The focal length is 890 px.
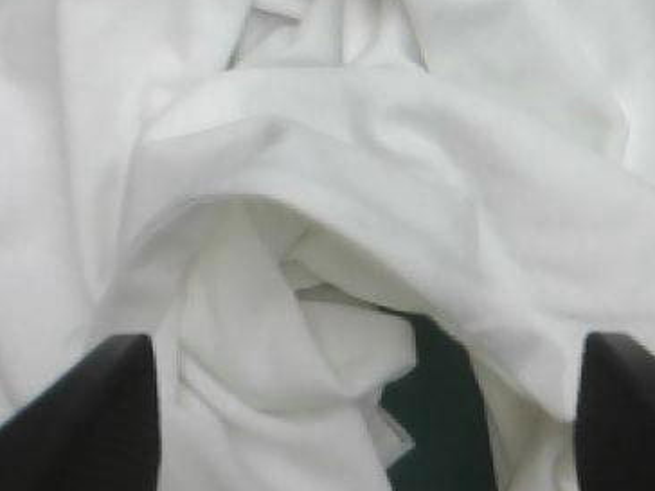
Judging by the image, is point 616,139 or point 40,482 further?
point 616,139

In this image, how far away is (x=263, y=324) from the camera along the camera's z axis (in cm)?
21.5

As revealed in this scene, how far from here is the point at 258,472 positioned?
22.0 cm

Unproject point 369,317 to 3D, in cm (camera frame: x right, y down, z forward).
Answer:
(1.0, 1.8, 22.2)

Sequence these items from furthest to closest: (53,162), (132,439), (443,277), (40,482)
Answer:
(53,162) > (443,277) > (132,439) > (40,482)

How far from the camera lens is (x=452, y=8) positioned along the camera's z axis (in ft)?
0.67

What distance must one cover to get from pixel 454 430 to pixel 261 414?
0.203 feet

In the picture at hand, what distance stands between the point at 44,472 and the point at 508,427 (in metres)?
0.15

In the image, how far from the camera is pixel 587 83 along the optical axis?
209 millimetres

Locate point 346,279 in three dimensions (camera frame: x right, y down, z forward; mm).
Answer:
(5, 8, 216)

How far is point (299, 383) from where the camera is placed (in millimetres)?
215

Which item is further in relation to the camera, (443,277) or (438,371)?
(438,371)

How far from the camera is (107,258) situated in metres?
0.23

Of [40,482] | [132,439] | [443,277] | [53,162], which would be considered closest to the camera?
[40,482]

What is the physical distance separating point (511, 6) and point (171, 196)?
92mm

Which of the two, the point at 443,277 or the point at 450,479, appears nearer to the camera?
the point at 443,277

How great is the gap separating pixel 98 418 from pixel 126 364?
0.01m

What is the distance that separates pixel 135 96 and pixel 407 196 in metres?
0.08

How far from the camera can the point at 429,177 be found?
19.7 cm

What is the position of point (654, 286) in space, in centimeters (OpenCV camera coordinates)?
(7.1, 0.9, 19.3)

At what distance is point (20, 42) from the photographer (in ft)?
0.77

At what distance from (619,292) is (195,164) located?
0.10 m

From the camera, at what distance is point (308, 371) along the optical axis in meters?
0.21
